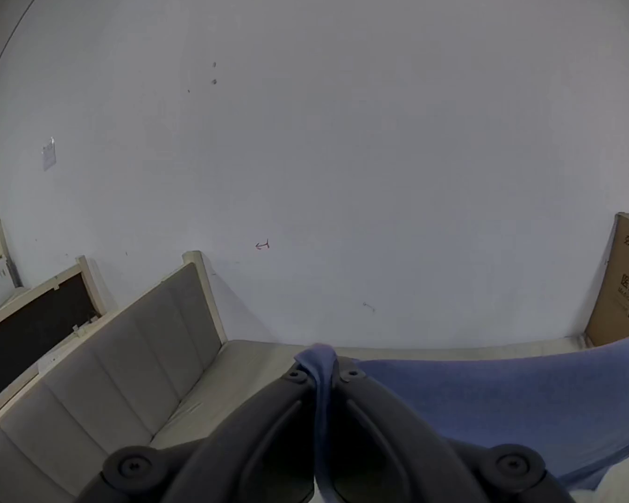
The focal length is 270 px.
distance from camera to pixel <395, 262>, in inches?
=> 30.2
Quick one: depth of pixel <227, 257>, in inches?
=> 35.4
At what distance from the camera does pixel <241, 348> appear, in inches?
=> 38.1
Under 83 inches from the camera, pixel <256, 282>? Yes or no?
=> Yes.
